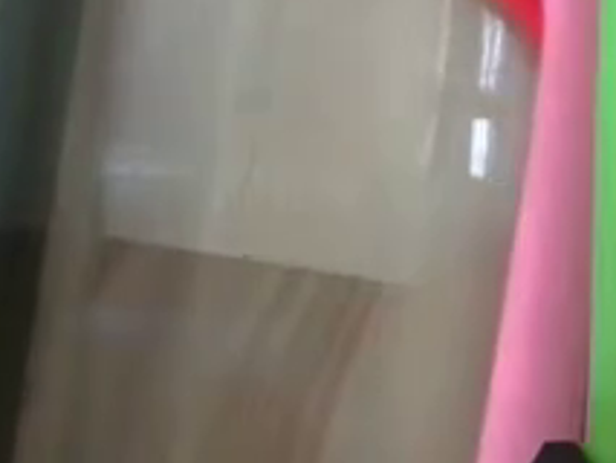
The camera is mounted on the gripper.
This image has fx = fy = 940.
- How far into the scene is the point at (481, 212), counting from the camera?
a: 40.7 cm
b: 7.3 cm
c: 22.9 cm
d: 12.9 cm
- d: 12.9 cm
- Depth estimate for the point at (215, 354), please.
a: 7.6 cm
b: 13.7 cm
- b: 13.7 cm
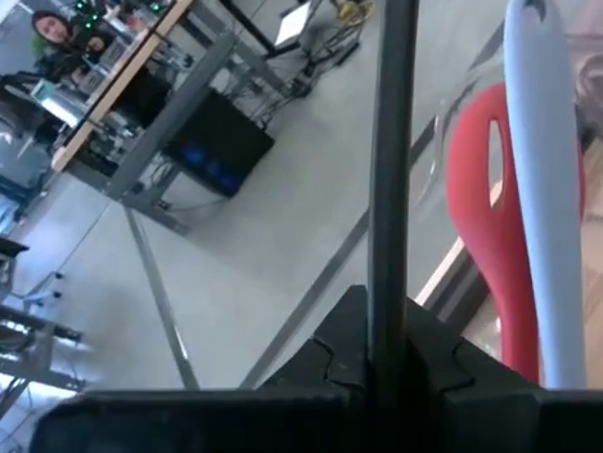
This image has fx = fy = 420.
- How far into the scene is the point at (205, 94), counting from the camera?
a: 150.2 cm
b: 62.5 cm
c: 232.7 cm
d: 96.9 cm
- c: 232.7 cm
- Depth estimate for the point at (172, 147), please.
a: 229.1 cm
b: 352.6 cm
- a: 229.1 cm
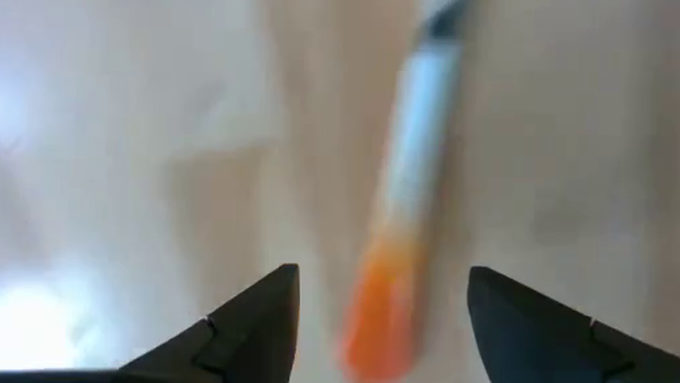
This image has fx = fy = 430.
- How far into the scene is the point at (172, 96), counting from the camera?
a: 5.6 cm
b: 12.4 cm
c: 8.3 cm
- b: 12.4 cm
- Depth estimate for the point at (563, 332), please.
a: 14.2 cm
b: 29.4 cm
c: 61.1 cm
d: 6.8 cm
- d: 6.8 cm
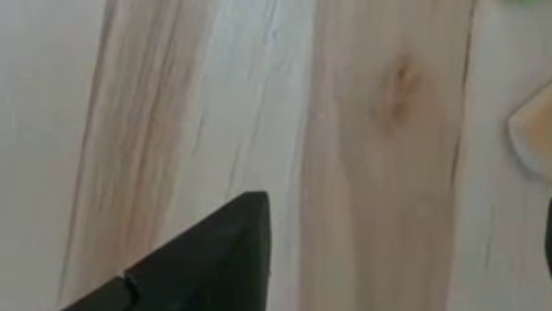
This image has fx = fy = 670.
- How far into the scene is the point at (29, 291), counting from the camera?
a: 13.8 cm
b: 3.1 cm
c: 28.8 cm
d: 6.6 cm
- a: 13.8 cm
- Depth estimate for the point at (377, 307), please.
a: 4.4 cm
b: 8.3 cm
c: 15.7 cm
- c: 15.7 cm
